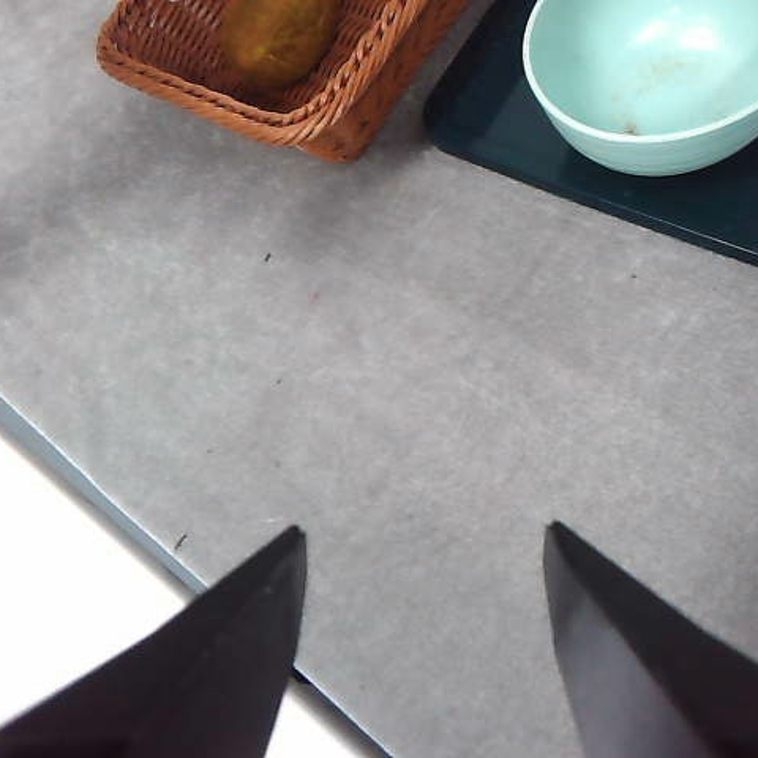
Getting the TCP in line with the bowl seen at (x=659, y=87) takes 12 cm right and 8 cm up.
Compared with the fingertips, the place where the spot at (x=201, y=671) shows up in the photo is lower.
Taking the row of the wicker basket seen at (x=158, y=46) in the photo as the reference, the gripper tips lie below it.
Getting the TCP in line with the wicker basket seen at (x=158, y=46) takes 16 cm left and 10 cm up.
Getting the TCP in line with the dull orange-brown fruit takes 8 cm left and 10 cm up.
